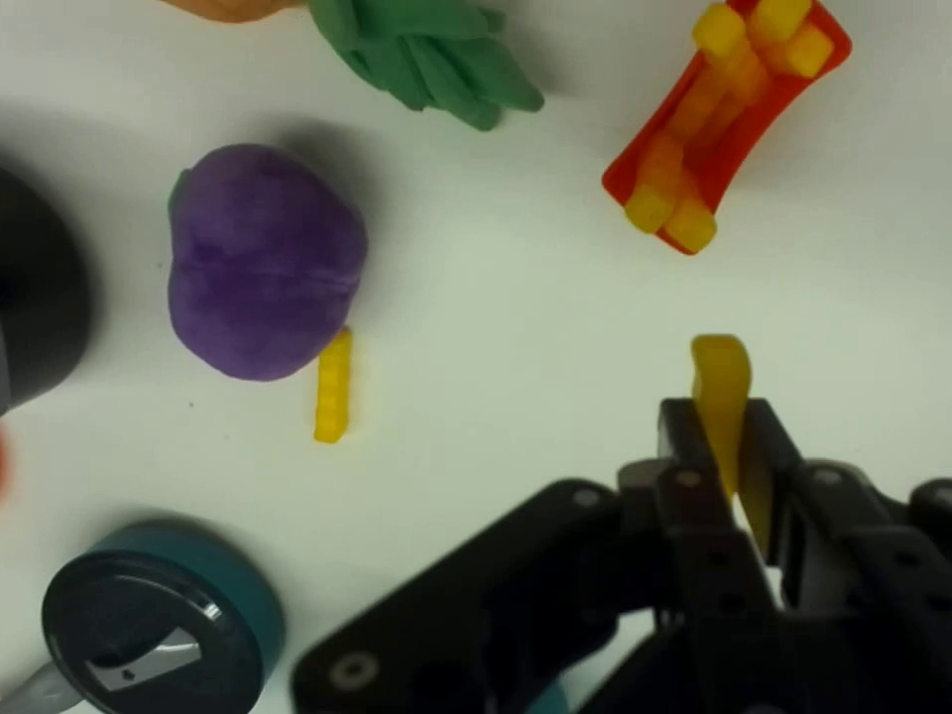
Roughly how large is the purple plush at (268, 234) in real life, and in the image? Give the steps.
Real size ≈ 8.1 cm
Opposite edges: (268, 148), (268, 380)
Size in pixels = 380 − 148 = 232 px
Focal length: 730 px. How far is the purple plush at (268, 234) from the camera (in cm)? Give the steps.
Depth = focal length × real size ÷ size in pixels = 730 × 8.1 ÷ 232 = 25.5 cm
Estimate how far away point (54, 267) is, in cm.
29.2
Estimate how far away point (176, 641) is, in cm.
34.3
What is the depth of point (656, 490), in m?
0.125
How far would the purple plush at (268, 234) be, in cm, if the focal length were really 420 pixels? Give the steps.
Depth = focal length × real size ÷ size in pixels = 420 × 8.1 ÷ 232 = 14.7 cm
